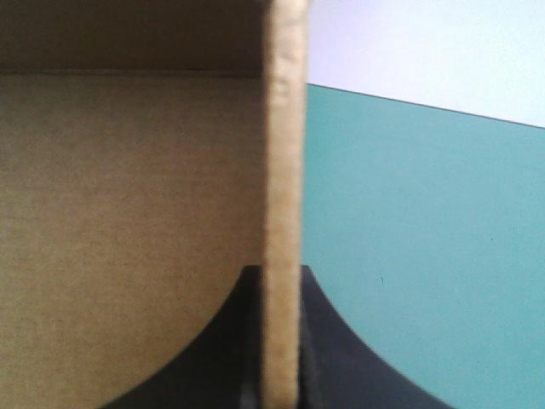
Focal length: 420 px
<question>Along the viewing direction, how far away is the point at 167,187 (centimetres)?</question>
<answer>16 centimetres.</answer>
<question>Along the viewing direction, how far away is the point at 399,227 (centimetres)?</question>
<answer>44 centimetres.</answer>
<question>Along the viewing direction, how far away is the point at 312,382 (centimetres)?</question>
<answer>7 centimetres.</answer>
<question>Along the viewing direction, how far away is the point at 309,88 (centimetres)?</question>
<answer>51 centimetres.</answer>
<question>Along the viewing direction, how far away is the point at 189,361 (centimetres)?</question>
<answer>7 centimetres.</answer>
